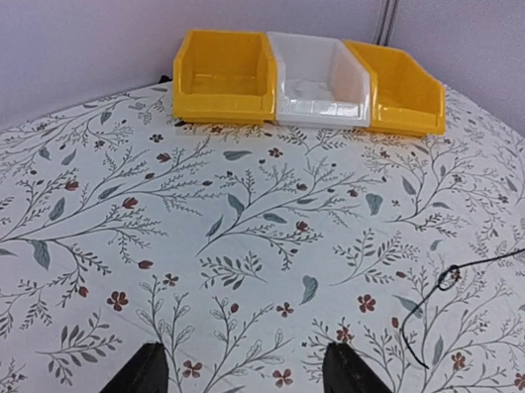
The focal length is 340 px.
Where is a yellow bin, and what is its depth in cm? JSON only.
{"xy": [224, 69], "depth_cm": 51.0}
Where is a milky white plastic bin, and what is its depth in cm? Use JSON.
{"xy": [323, 84], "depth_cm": 52.6}
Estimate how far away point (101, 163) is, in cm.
35.4
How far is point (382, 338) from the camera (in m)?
0.229
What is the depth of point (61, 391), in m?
0.181
